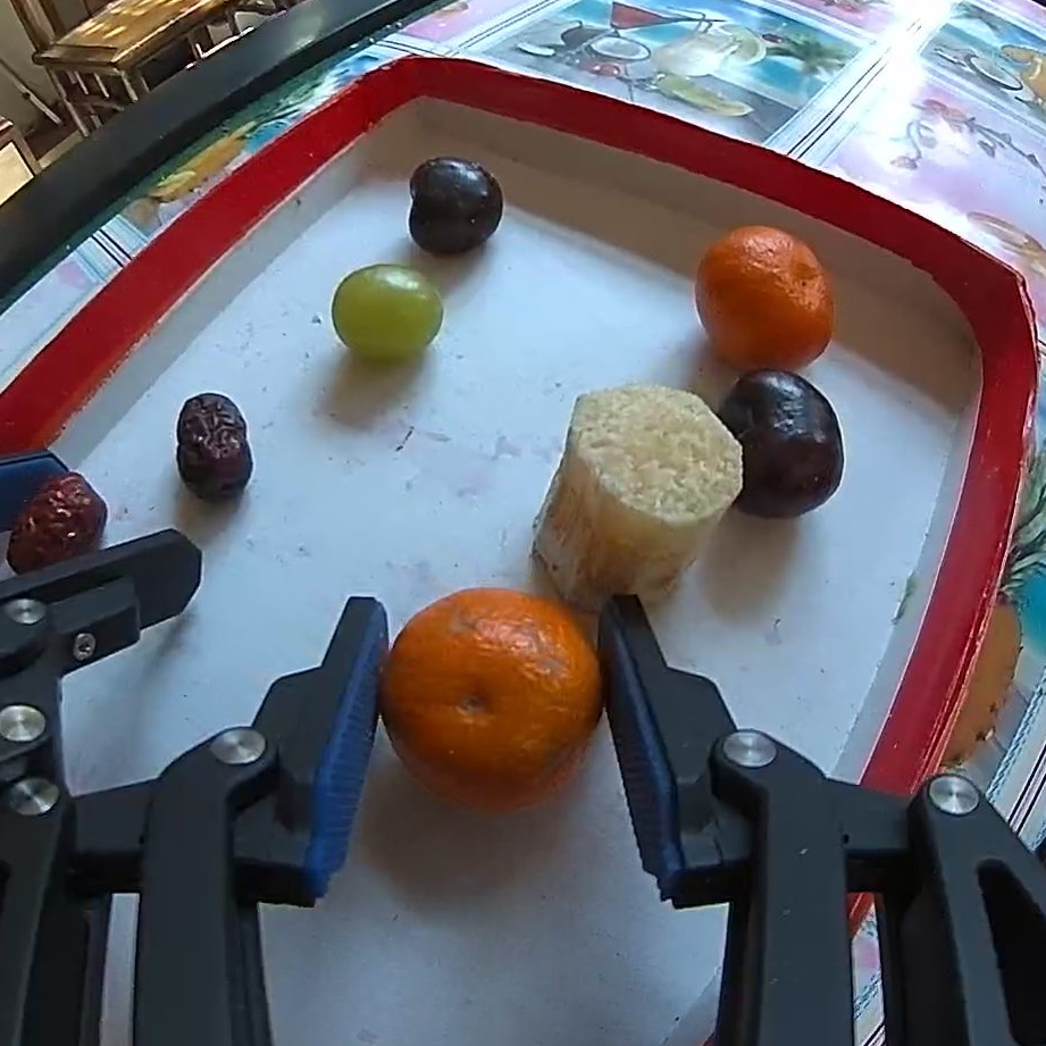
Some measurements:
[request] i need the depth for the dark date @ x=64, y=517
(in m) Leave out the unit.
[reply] 0.138
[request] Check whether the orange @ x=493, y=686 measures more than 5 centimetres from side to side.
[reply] No
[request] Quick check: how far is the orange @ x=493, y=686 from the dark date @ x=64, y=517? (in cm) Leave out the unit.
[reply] 10.8
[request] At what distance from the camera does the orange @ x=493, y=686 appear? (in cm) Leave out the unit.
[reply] 9.5
